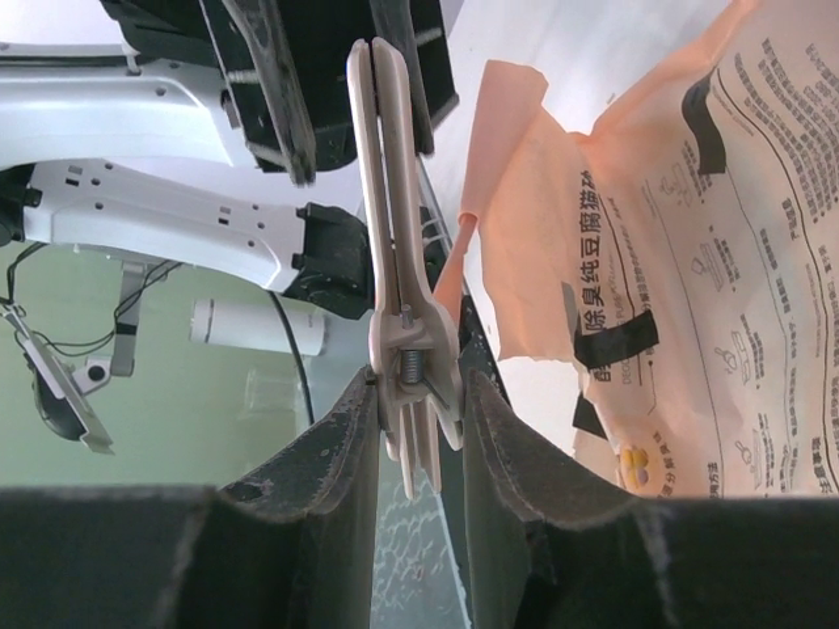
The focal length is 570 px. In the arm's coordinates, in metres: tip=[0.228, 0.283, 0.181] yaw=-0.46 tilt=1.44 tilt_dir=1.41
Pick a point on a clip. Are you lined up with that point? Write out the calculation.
Clip: pixel (412, 328)
Where the gripper would land if lowered straight down: (425, 378)
Offset right in the picture ≈ 0.009 m (measured in the arm's xy plane; from this camera angle, the point appears left of the landing spot)
Offset up in the picture ≈ 0.010 m
Picture right, in the arm's axes = (cos(yaw), sin(yaw)) = (cos(-0.46), sin(-0.46)) = (0.896, -0.444)
Picture up, in the arm's axes = (-sin(yaw), cos(yaw)) = (0.444, 0.896)
Move = offset right × picture right + offset up × picture up = 0.009 × (0.896, -0.444) + 0.010 × (0.444, 0.896) = (0.013, 0.005) m
Goal = tip + move = (0.228, 0.283) + (0.013, 0.005) = (0.241, 0.288) m
Length of the move = √(0.013² + 0.005²) = 0.014 m
Lined up (within 0.02 m)? 0.014 < 0.02, so yes
